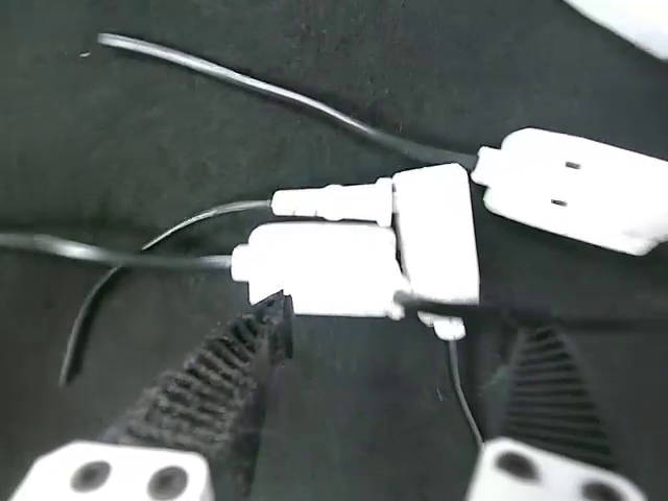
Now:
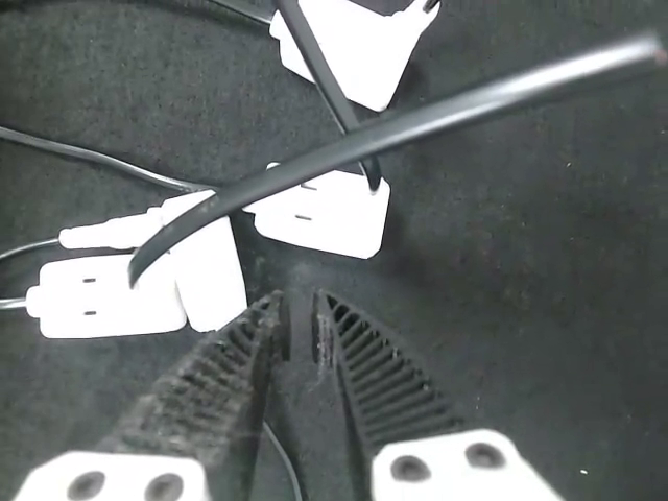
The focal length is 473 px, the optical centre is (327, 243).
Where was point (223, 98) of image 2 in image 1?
[458, 30]
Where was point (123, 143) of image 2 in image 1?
[331, 84]
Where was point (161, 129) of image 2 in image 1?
[377, 68]
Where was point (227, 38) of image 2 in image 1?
out of view
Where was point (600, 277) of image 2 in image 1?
out of view
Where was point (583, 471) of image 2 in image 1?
out of view
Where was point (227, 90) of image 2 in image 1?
[464, 18]
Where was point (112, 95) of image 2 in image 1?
[320, 20]
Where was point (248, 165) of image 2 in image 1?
[476, 118]
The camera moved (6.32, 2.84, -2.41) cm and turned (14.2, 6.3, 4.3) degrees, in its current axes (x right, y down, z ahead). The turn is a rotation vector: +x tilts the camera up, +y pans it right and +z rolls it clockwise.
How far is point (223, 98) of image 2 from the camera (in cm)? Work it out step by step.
Same point in image 1: (458, 30)
Lens distortion: small
With the camera's turn undone = (458, 30) rotated by (-14.2, -6.3, -4.3) degrees = (385, 156)
Disparity in x = 385 − 223 = 162 px
Pixels from centre = 385 − 327 = 58 px
Depth = (focal length × move right − pixels from centre × move ahead) / disparity = (473 × 6.32 − 58 × (-2.41)) / 162 = (2989.36 − (-139.78)) / 162 = 3129.14 / 162 = 19.3 cm
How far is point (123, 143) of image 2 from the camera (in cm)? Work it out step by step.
Same point in image 1: (331, 84)
Lens distortion: small
With the camera's turn undone = (331, 84) rotated by (-14.2, -6.3, -4.3) degrees = (273, 208)
Disparity in x = 273 − 123 = 150 px
Pixels from centre = 273 − 327 = -54 px
Depth = (focal length × move right − pixels from centre × move ahead) / disparity = (473 × 6.32 − (-54) × (-2.41)) / 150 = (2989.36 − 130.14) / 150 = 2859.22 / 150 = 19.1 cm
